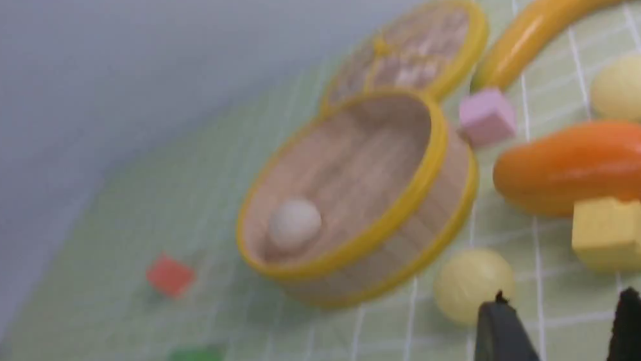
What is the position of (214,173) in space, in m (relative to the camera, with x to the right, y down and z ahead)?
(-0.155, -0.010, 0.857)

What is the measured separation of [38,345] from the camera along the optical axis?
0.839 meters

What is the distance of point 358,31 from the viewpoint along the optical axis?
0.865 metres

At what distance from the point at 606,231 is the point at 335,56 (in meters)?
0.596

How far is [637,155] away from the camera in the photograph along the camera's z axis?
33.7 cm

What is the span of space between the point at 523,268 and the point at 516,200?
4.8 centimetres

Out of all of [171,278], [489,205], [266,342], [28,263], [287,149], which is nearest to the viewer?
[489,205]

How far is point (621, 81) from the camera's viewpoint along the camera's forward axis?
1.314 feet

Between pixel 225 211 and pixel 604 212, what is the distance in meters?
0.509

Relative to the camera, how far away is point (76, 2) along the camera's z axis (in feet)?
2.887

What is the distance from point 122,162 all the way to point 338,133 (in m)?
0.621

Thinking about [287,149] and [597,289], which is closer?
[597,289]

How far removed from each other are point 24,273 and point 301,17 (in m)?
0.674

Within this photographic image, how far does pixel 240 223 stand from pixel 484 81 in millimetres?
266

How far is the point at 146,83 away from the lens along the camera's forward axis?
967mm

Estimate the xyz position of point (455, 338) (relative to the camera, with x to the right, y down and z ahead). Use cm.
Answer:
(9.5, 11.1, 40.3)

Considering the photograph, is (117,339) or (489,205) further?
(117,339)

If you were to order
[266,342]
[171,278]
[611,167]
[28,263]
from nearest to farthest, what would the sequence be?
1. [611,167]
2. [266,342]
3. [171,278]
4. [28,263]

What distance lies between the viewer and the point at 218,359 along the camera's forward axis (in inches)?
22.33

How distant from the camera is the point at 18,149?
1.089 meters

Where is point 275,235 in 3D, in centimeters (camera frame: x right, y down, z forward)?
(-4.2, 5.1, 53.7)

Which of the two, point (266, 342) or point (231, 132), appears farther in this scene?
point (231, 132)

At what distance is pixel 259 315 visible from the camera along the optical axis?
57.8 cm
